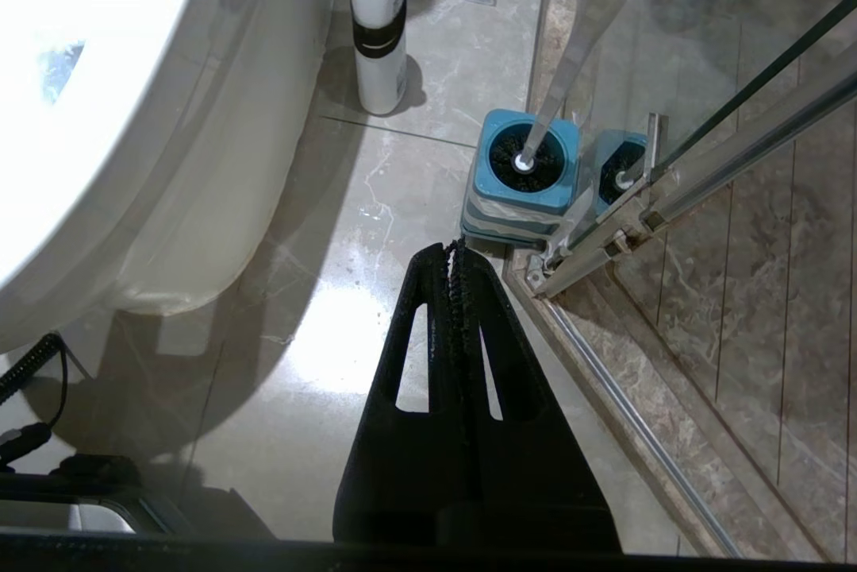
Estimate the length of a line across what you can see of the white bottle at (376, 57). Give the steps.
True span ≈ 6.0 cm
Endpoints: (355, 57), (405, 57)
Span in the image = 405 - 355 = 50 px
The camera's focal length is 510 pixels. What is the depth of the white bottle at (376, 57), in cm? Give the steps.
Depth = focal length * true span / span in the image = 510 * 6.0 / 50 = 61.2 cm
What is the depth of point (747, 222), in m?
0.652
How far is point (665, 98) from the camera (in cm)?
34.2
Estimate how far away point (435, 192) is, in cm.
68.4
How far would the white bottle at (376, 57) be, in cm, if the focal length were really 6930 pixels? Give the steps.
Depth = focal length * true span / span in the image = 6930 * 6.0 / 50 = 831.6 cm
